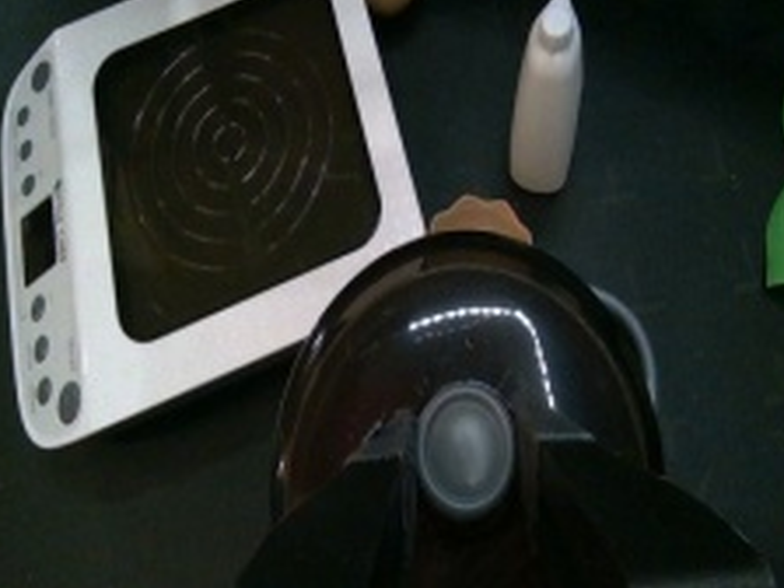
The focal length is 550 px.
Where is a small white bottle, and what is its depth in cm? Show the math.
Location: (551, 89)
Edge pixels: (520, 83), (579, 92)
Span in pixels = √((579 - 520)² + (92 - 83)²) = 60 px
Actual span ≈ 2.3 cm
Distance = focal length · actual span / span in pixels = 550 · 2.3 / 60 = 21.1 cm
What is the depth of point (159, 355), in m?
0.213
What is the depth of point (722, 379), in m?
0.226
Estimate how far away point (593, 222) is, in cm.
24.7
